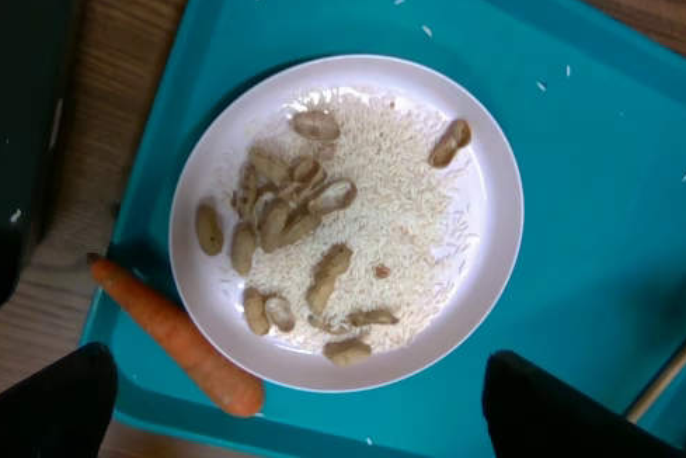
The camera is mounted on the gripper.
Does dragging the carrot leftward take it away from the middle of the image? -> yes
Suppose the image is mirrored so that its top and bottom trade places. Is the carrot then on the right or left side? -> left
